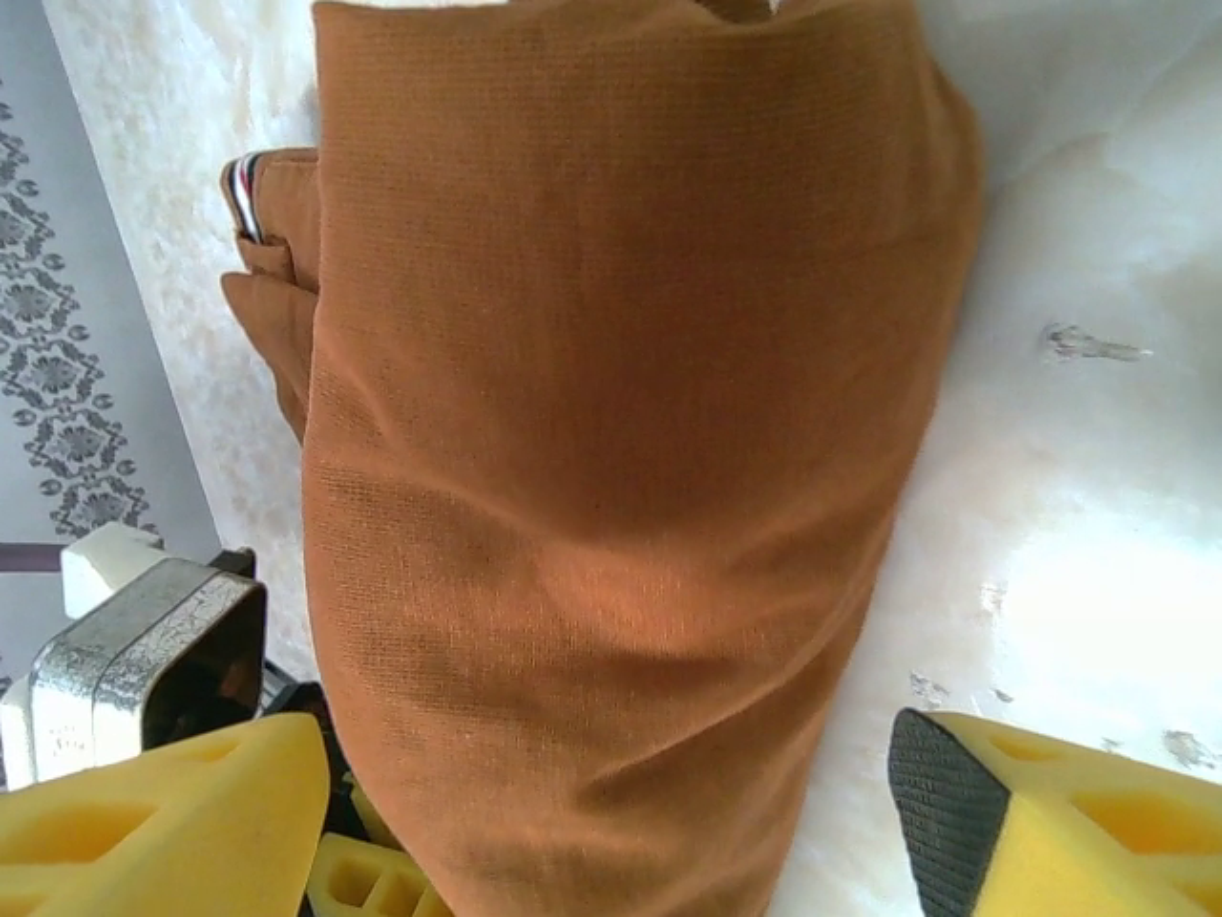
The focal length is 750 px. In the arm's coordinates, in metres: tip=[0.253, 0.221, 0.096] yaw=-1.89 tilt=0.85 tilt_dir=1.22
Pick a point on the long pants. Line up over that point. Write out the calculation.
Long pants: at (611, 423)
Spot straight below the gripper: (777, 642)
Offset right in the image ≈ -0.014 m
Offset up in the image ≈ 0.036 m
Image right, in the arm's axes = (cos(yaw), sin(yaw)) = (cos(-1.89), sin(-1.89)) = (-0.314, -0.949)
Image up, in the arm's axes = (-sin(yaw), cos(yaw)) = (0.949, -0.314)
Move = offset right × image right + offset up × image up = -0.014 × (-0.314, -0.949) + 0.036 × (0.949, -0.314) = (0.039, 0.002) m
Target = tip + move = (0.253, 0.221) + (0.039, 0.002) = (0.292, 0.223) m
Length of the move = √(0.039² + 0.002²) = 0.039 m
Lined up already (within 0.02 m)? 0.039 ≥ 0.02, so no
